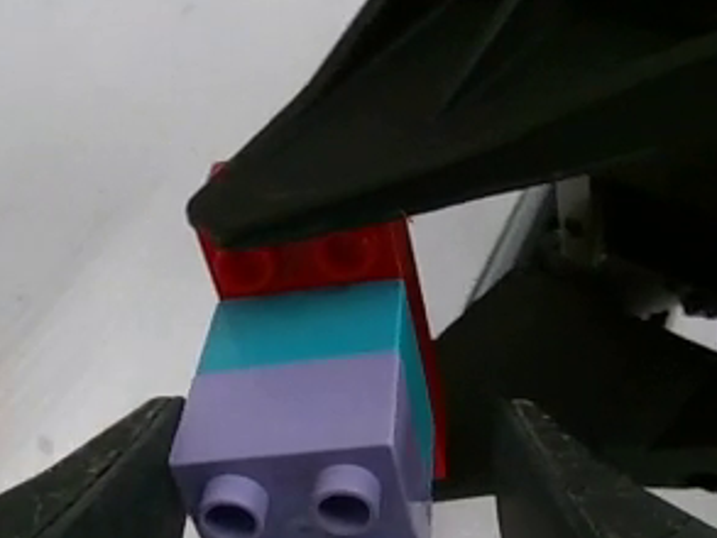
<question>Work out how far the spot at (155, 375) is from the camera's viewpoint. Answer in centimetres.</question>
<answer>34.0</answer>
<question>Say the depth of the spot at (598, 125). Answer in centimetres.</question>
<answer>13.4</answer>
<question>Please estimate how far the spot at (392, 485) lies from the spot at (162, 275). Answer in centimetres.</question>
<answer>24.0</answer>
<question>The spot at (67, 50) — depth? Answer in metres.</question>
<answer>0.355</answer>
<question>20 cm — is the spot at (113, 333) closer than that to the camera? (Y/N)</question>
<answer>N</answer>
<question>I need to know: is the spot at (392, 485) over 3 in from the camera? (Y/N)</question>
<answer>Y</answer>
